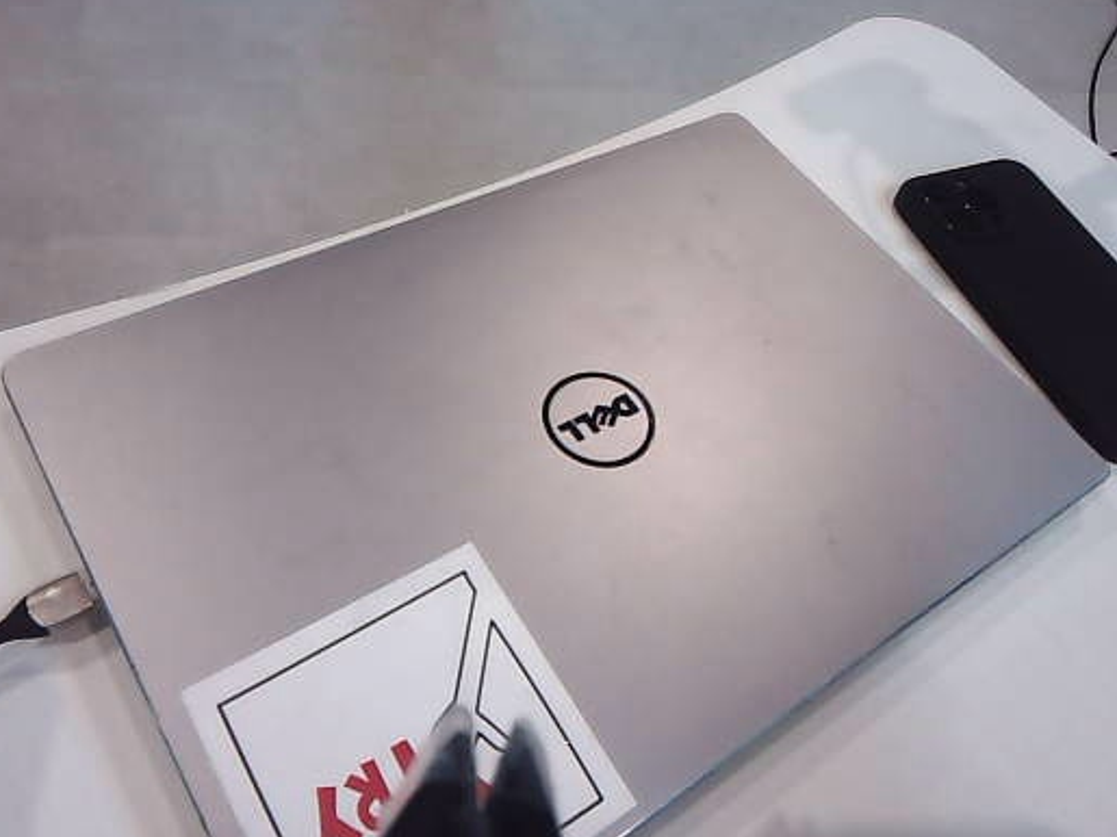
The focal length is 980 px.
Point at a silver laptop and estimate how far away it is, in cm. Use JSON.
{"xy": [721, 452], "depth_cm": 34.6}
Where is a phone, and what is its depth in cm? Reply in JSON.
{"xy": [1076, 322], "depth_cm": 43.2}
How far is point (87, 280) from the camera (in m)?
1.212
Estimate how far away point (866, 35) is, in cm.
56.2
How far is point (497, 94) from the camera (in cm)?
156.1
